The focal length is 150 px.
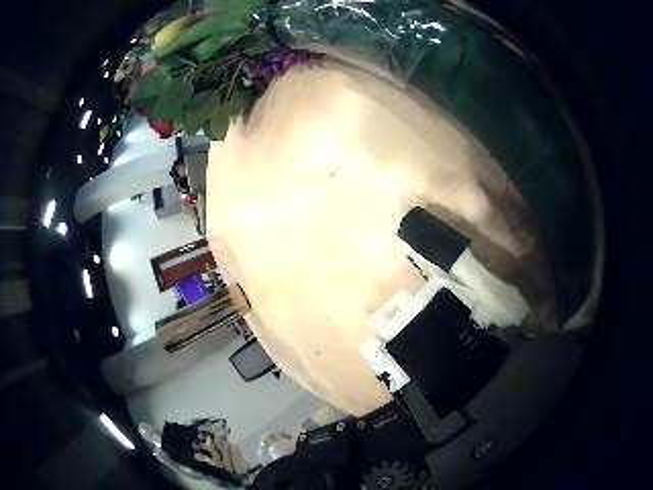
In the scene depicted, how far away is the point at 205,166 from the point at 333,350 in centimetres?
322.6

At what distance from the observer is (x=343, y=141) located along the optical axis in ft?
0.277

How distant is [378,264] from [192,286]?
7.509 feet

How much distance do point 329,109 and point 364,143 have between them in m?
0.036

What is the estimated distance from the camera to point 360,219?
0.095 m

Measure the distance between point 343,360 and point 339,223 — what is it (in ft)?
0.571

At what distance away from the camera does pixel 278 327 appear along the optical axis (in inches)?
11.53

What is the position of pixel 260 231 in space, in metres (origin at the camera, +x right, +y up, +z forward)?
(-0.082, 0.013, 0.196)

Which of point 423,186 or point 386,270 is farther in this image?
point 386,270

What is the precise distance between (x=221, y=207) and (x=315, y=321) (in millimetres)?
306

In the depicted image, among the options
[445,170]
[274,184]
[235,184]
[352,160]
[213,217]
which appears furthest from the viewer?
[213,217]

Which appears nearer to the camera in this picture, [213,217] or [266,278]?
[266,278]

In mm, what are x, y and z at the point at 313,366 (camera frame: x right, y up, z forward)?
(-18, -246, 252)

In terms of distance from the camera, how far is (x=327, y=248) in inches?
4.82

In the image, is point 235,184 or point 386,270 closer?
point 386,270

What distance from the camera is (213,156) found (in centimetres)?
26.6

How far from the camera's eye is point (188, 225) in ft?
11.050

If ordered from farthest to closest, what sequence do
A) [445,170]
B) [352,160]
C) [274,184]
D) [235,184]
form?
[235,184] > [274,184] > [352,160] > [445,170]

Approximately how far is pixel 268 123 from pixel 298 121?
47 millimetres

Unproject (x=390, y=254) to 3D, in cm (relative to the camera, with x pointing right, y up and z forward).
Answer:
(4.1, -0.8, 8.8)

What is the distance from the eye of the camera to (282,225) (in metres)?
0.155

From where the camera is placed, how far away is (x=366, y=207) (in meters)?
0.090

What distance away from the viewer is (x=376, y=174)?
79 mm
